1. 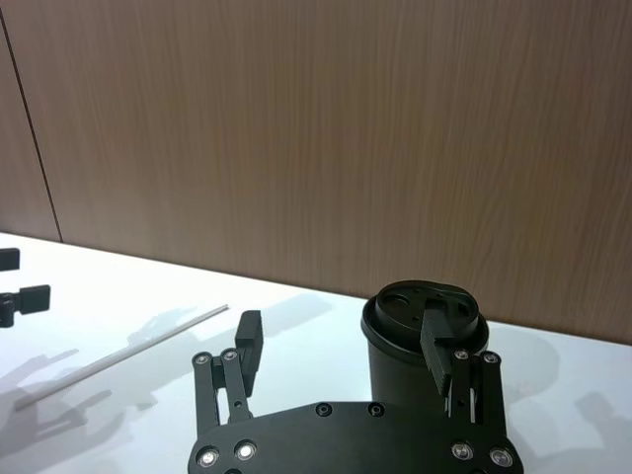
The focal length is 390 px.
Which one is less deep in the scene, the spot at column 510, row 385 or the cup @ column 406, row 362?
cup @ column 406, row 362
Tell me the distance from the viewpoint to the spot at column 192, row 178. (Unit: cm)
50.7
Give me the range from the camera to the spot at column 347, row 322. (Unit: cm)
44.0
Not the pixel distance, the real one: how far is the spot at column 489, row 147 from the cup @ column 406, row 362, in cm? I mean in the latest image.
24.2
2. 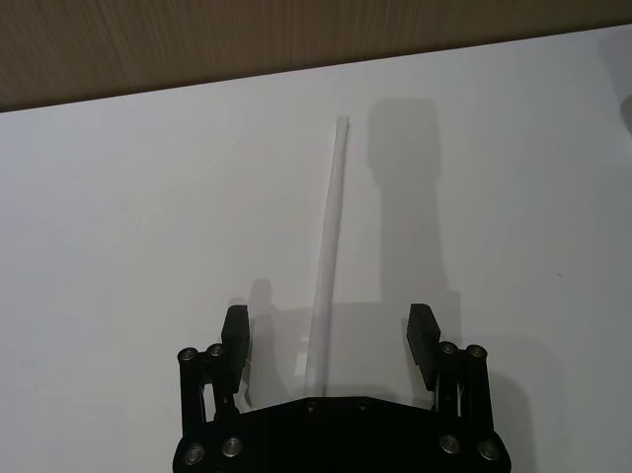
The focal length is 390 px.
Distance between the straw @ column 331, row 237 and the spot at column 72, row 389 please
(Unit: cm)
14.5
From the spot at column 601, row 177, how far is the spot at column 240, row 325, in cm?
25.4
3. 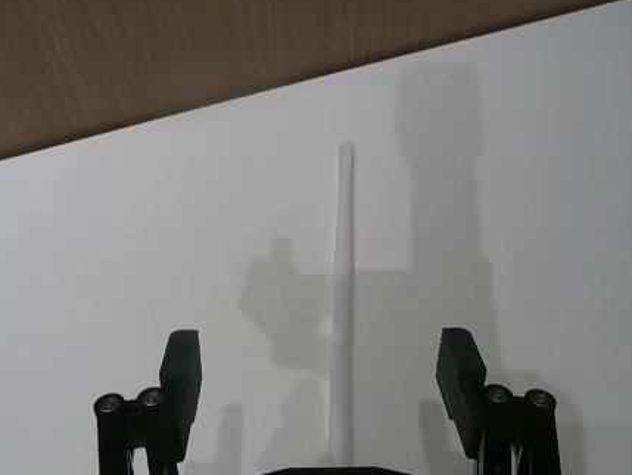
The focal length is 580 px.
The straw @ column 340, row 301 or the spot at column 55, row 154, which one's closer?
straw @ column 340, row 301
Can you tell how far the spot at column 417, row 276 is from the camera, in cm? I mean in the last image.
28.3
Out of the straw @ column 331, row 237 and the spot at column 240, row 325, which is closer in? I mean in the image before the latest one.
spot at column 240, row 325
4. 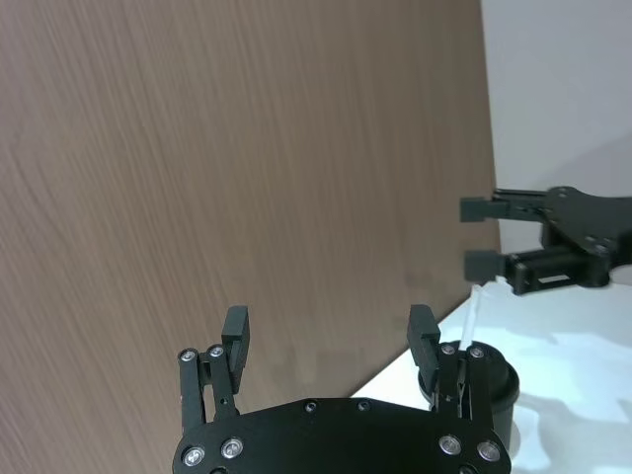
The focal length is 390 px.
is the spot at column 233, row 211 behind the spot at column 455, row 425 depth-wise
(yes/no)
yes
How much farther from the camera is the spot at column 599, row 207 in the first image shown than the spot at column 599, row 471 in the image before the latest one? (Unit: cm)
14.6
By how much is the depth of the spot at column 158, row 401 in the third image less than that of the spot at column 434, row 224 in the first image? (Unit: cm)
27.3
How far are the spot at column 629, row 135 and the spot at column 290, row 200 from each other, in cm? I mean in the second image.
25.7
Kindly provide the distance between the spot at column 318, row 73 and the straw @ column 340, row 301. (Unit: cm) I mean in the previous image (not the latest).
18.2
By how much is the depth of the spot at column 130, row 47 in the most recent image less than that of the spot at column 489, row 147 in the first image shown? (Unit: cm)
7.7
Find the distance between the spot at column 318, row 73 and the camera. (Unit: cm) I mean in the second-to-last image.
39.0
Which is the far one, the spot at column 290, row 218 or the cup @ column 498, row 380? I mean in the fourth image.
spot at column 290, row 218
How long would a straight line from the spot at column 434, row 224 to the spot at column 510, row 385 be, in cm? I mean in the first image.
17.5
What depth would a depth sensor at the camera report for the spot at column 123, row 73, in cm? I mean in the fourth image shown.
30.3
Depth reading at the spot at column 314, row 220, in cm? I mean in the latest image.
44.8
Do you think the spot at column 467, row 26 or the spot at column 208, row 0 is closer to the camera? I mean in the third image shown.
spot at column 208, row 0
